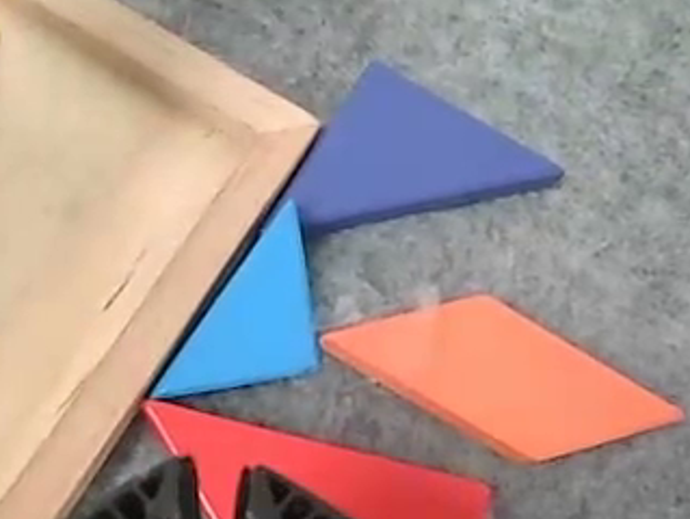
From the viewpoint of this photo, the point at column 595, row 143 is 22.9 centimetres away.
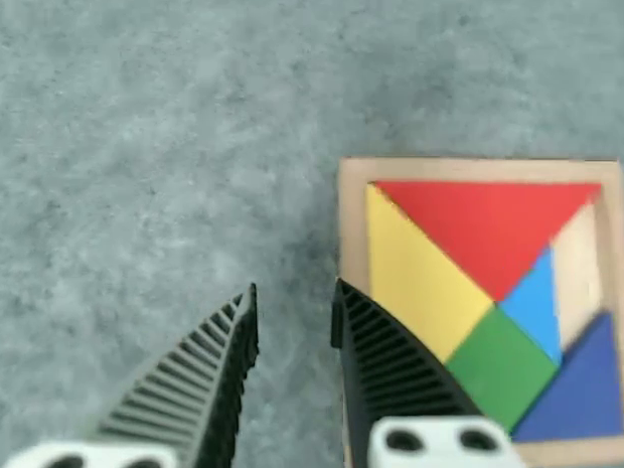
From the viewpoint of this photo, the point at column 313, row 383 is 17.1 centimetres away.
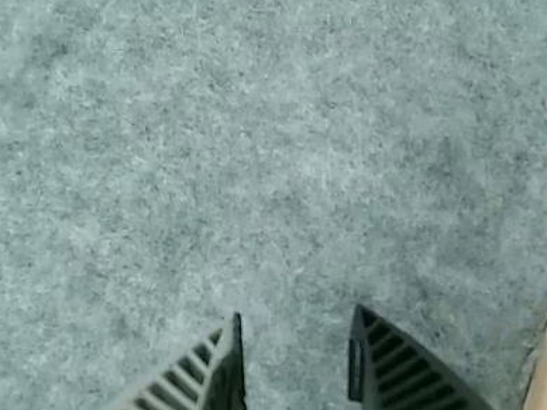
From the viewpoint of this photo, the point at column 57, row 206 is 19.4 centimetres away.
